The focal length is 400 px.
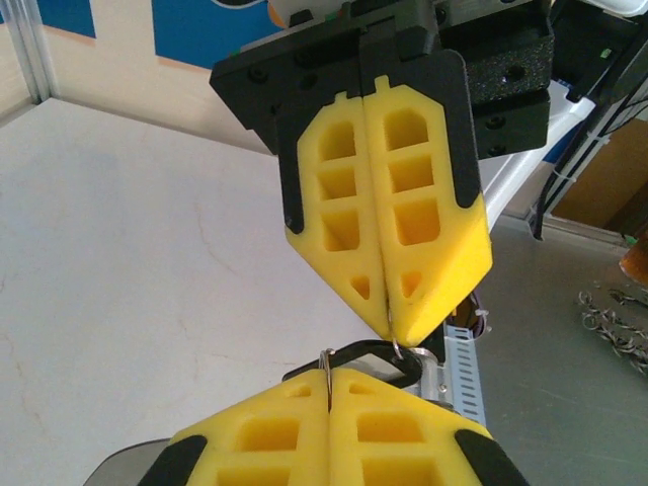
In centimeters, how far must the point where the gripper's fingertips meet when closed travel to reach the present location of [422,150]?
6.1

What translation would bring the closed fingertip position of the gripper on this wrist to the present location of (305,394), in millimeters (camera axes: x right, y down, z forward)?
(-5, -4, -13)

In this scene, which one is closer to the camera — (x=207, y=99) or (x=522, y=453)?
(x=522, y=453)

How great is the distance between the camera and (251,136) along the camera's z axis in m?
0.804

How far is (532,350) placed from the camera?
57.4 centimetres

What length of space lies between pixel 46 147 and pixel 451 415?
2.655 feet

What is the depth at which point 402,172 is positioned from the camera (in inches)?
3.91

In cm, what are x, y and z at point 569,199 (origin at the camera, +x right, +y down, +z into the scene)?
(58.9, -10.2, 95.0)

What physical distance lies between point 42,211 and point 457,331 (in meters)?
0.627

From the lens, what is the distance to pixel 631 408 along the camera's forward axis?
0.537 metres

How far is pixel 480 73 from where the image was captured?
12.3 cm

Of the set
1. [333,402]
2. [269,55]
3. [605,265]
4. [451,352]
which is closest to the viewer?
[333,402]

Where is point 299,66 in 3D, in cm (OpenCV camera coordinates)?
(-0.8, -5.3, 11.9)

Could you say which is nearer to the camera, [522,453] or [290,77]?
[290,77]

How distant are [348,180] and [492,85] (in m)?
0.062

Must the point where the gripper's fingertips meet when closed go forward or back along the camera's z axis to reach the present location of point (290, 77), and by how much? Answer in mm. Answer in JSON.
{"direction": "forward", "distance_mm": 29}

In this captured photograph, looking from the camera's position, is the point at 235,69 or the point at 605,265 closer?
the point at 235,69

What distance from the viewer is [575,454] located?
47.4cm

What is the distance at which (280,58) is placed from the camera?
117mm

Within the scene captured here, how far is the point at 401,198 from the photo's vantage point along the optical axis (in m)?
0.096

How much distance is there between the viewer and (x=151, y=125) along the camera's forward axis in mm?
785

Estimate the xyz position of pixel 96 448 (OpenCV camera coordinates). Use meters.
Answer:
(-0.219, 0.198, 0.379)

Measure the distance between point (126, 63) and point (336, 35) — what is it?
2.590ft

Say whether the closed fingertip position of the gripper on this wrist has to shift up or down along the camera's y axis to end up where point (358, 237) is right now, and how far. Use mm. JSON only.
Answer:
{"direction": "up", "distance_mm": 36}

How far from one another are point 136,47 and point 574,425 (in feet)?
3.004

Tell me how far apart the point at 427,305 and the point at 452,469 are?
42 mm

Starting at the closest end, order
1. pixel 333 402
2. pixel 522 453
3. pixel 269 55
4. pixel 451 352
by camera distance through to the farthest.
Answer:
pixel 333 402
pixel 269 55
pixel 522 453
pixel 451 352
